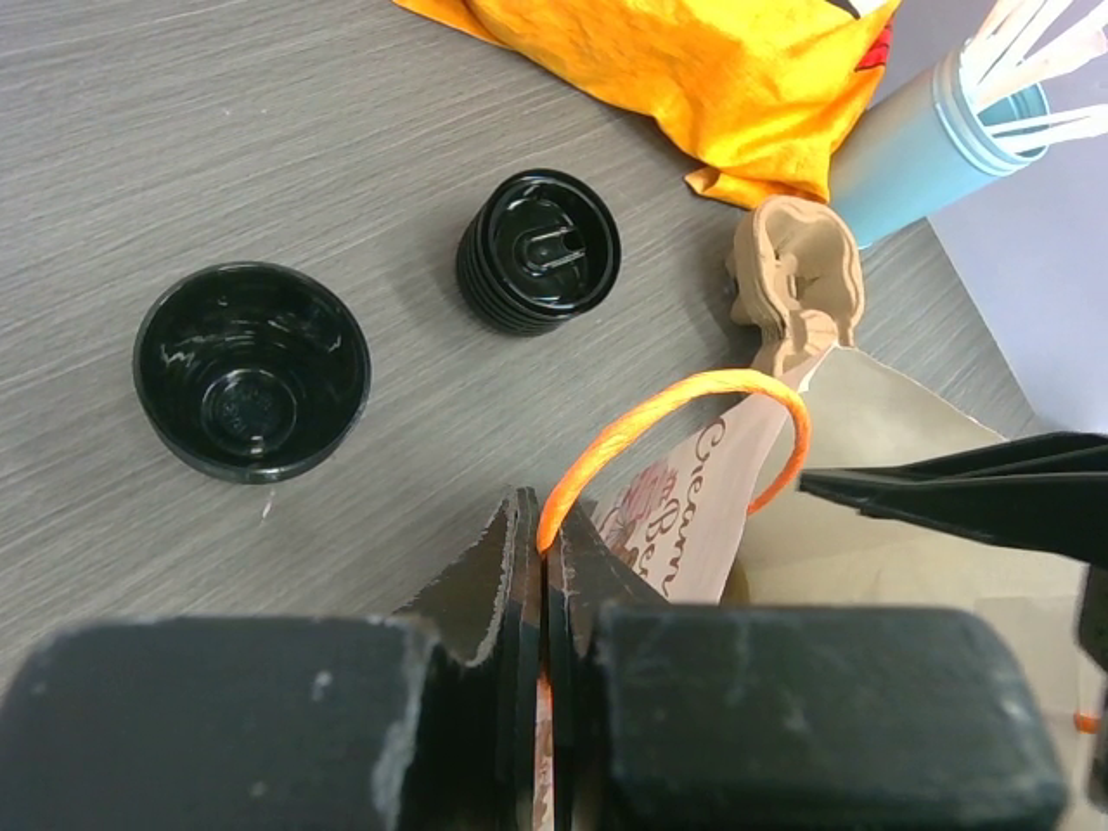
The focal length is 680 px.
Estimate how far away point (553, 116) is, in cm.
51.4
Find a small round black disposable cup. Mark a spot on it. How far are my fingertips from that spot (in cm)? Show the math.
Where the fingertips would meet: at (540, 502), depth ≈ 14.9 cm
Small round black disposable cup: at (251, 355), depth ≈ 33.8 cm
Forward = object depth - fingertip depth = 33.8 - 14.9 = 18.9 cm
Right of the fingertips ≈ -14.8 cm
Down from the fingertips ≈ -5.0 cm
Distance = sqrt(forward^2 + right^2 + down^2) = sqrt(18.9^2 + (-14.8)^2 + (-5.0)^2) = 24.5 cm
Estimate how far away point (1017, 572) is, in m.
0.28
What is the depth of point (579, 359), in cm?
48.2
